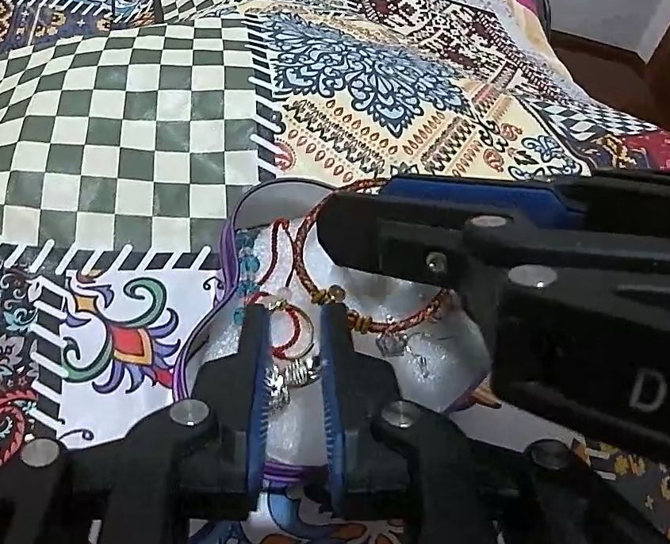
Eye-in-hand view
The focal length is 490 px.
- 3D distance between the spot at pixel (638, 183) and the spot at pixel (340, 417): 94 mm
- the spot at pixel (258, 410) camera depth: 89 mm
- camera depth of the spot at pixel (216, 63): 205 mm
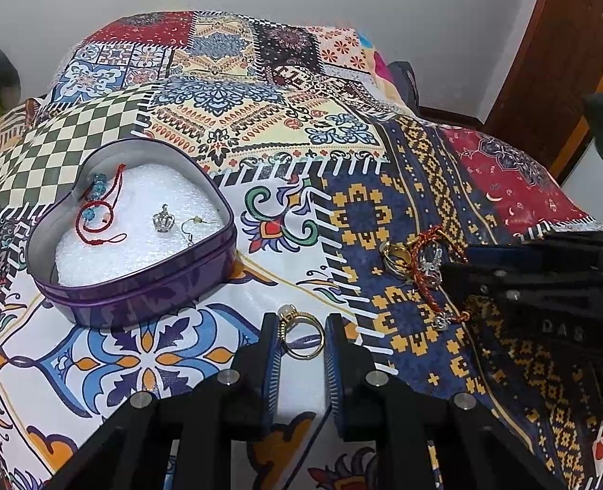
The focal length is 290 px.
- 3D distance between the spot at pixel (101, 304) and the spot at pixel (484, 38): 2178 mm
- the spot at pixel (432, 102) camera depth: 1649 mm
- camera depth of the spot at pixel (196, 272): 115 mm
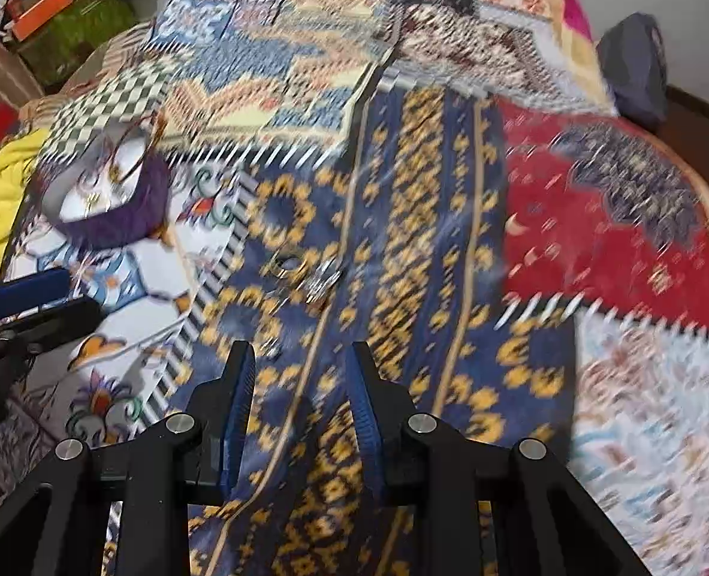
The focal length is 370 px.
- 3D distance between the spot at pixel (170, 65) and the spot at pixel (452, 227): 288 mm
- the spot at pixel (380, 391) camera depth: 94 mm
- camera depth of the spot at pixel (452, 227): 194 mm
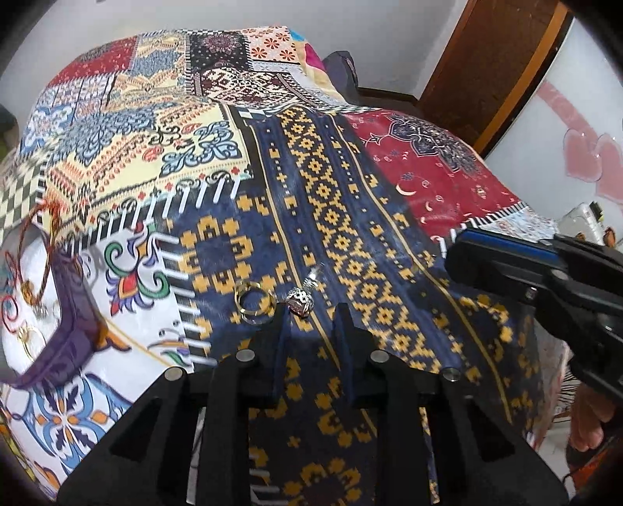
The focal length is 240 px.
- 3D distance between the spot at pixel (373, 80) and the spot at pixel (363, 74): 132 mm
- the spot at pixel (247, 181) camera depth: 134 mm
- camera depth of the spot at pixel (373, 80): 1453 mm
